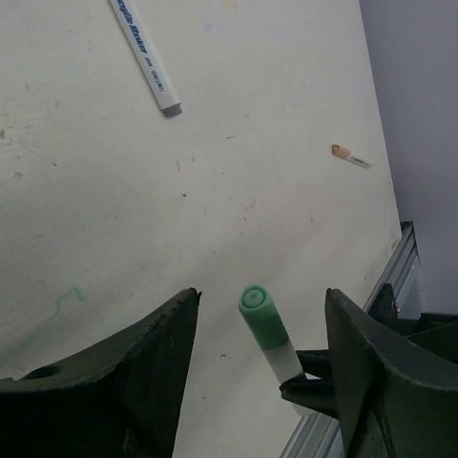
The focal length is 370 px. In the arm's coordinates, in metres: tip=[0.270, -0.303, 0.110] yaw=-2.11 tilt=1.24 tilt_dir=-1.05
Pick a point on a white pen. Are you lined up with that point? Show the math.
White pen: pixel (161, 90)
Where the gripper would land if it went straight down: (114, 289)
Error right in the picture ≈ 0.019 m
Error up in the picture ≈ 0.124 m
Picture right, in the arm's axes = (cos(yaw), sin(yaw)) = (cos(-2.11), sin(-2.11)) = (-0.513, -0.858)
Picture up, in the arm's axes = (-sin(yaw), cos(yaw)) = (0.858, -0.513)
Move = error right × picture right + error up × picture up = 0.019 × (-0.513, -0.858) + 0.124 × (0.858, -0.513) = (0.097, -0.080) m
Goal = tip + move = (0.270, -0.303) + (0.097, -0.080) = (0.367, -0.383) m
Length of the move = √(0.097² + (-0.080)²) = 0.126 m
Lined up (within 0.02 m)? 0.126 ≥ 0.02, so no
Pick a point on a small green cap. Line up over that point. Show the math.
Small green cap: pixel (257, 307)
Where the gripper would land if it went straight down: (114, 289)
Error right in the picture ≈ -0.010 m, after correcting for the viewing angle (in raw pixels, the point is right of the landing spot)
Error up in the picture ≈ -0.005 m
Picture right, in the arm's axes = (cos(yaw), sin(yaw)) = (cos(-2.11), sin(-2.11)) = (-0.513, -0.858)
Picture up, in the arm's axes = (-sin(yaw), cos(yaw)) = (0.858, -0.513)
Move = error right × picture right + error up × picture up = -0.010 × (-0.513, -0.858) + (-0.005) × (0.858, -0.513) = (0.001, 0.011) m
Goal = tip + move = (0.270, -0.303) + (0.001, 0.011) = (0.271, -0.292) m
Length of the move = √(0.001² + 0.011²) = 0.011 m
Lined up before moving (within 0.02 m)? 0.011 < 0.02, so yes
